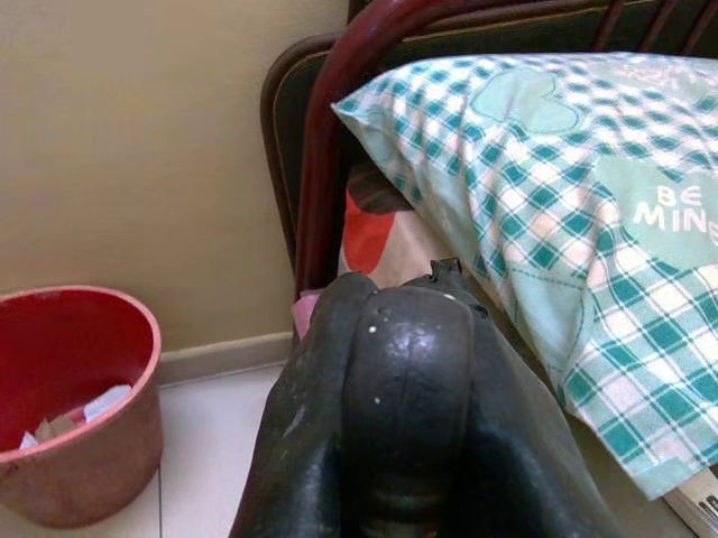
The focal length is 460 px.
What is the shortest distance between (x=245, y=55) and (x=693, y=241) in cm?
49.7

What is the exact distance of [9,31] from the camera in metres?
0.470

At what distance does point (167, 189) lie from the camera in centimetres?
63.1

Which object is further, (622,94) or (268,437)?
(622,94)

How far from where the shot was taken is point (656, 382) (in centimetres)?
22.2

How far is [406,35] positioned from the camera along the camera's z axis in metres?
0.464

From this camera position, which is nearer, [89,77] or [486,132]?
[486,132]

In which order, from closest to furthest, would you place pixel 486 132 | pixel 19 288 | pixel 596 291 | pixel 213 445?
1. pixel 596 291
2. pixel 486 132
3. pixel 19 288
4. pixel 213 445

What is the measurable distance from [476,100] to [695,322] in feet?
0.716

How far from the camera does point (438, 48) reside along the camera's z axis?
49.0 cm

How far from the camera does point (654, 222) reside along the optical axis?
0.887 ft

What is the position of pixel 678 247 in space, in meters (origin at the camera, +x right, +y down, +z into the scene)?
(0.182, -0.010, 0.260)

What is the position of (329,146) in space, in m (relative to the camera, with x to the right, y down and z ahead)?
(-0.036, -0.133, 0.512)

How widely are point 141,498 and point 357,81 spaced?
72.1cm

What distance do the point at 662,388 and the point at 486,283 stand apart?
0.128 meters

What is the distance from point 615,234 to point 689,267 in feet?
0.135

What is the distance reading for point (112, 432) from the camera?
58.9cm

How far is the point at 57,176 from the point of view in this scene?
57.8 cm

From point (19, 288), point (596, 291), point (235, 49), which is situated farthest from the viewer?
point (19, 288)

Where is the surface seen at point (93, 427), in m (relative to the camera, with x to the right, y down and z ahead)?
(-0.327, 0.200, 0.552)

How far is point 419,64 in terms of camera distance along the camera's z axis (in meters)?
0.427

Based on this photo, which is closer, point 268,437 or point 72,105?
point 268,437
